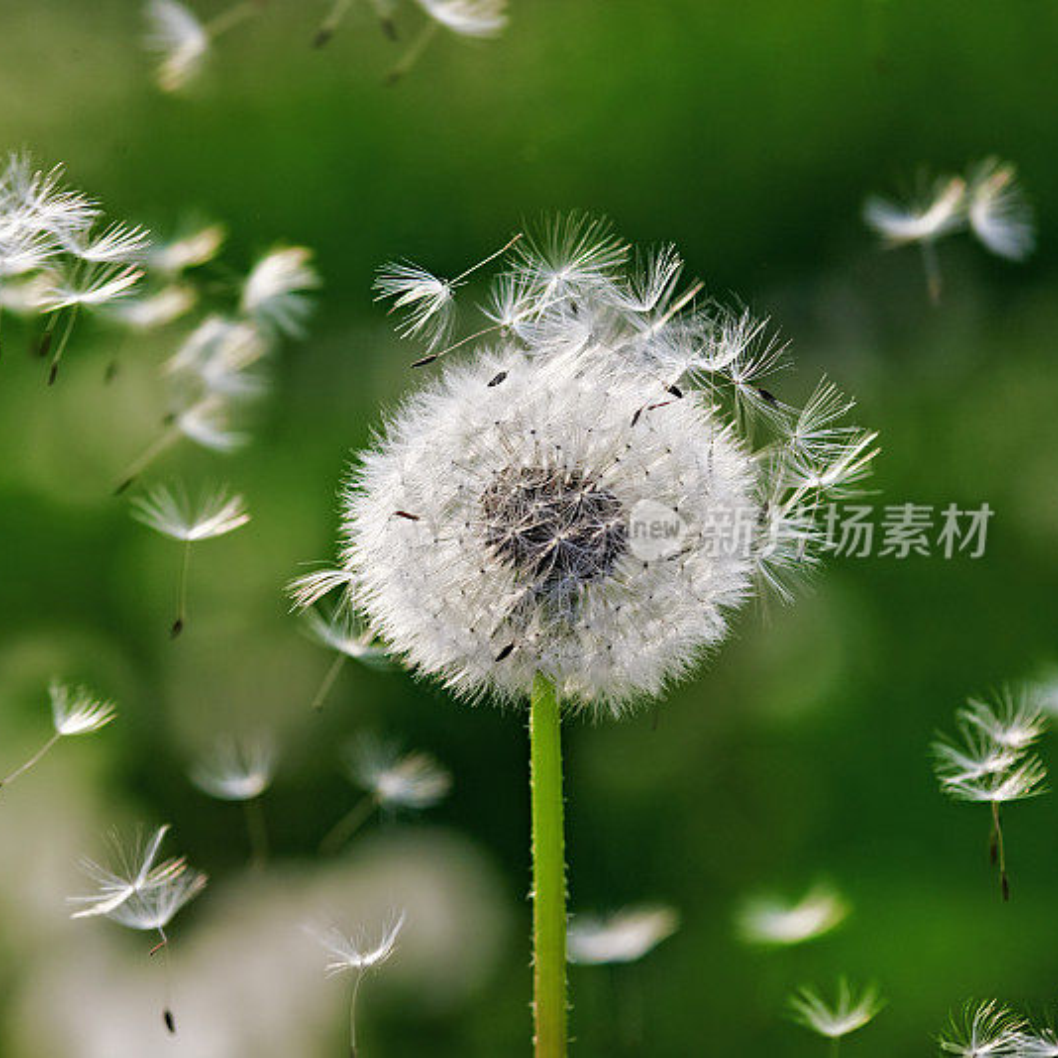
Operator: How wide do my fingers need to spread to hold the flying dandelion seed at [141, 896]? In millimeters, please. Answer in a sentence.
Robot: The estimated width of the flying dandelion seed at [141, 896] is 13 millimeters.
Operator: How long is it, the flying dandelion seed at [141, 896]? In millimeters, please. Answer in a sentence.
Robot: The length of the flying dandelion seed at [141, 896] is about 19 millimeters.
Operator: How much distance separates the camera from the flying dandelion seed at [141, 896]? In millimeters, please. Answer in a sentence.
Robot: The picture puts the flying dandelion seed at [141, 896] at a depth of 199 millimeters.
